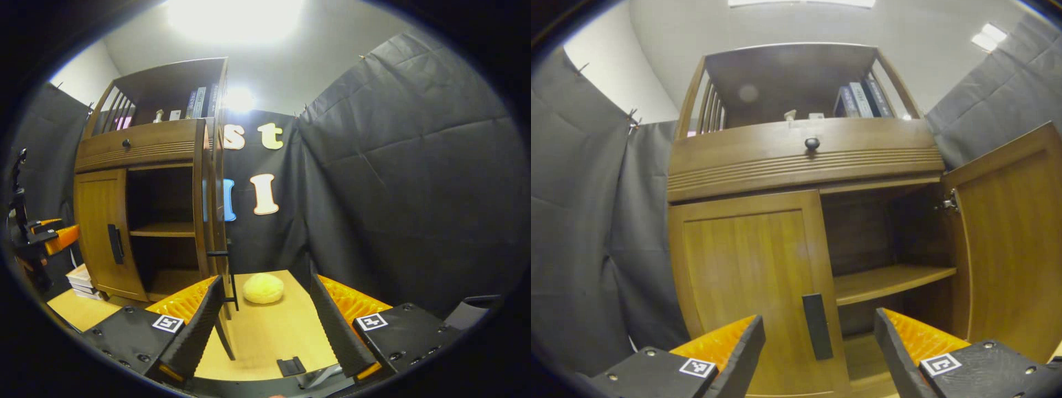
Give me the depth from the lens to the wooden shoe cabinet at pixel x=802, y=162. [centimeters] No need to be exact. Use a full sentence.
By my estimate, the wooden shoe cabinet at pixel x=802, y=162 is 41 centimetres from the camera.

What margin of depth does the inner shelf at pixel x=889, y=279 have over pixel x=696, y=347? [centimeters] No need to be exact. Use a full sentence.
Subtracting the depth of pixel x=696, y=347 from that of the inner shelf at pixel x=889, y=279 gives 35 centimetres.

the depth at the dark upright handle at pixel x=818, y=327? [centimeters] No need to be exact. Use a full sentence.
The estimated depth of the dark upright handle at pixel x=818, y=327 from the camera is 30 centimetres.

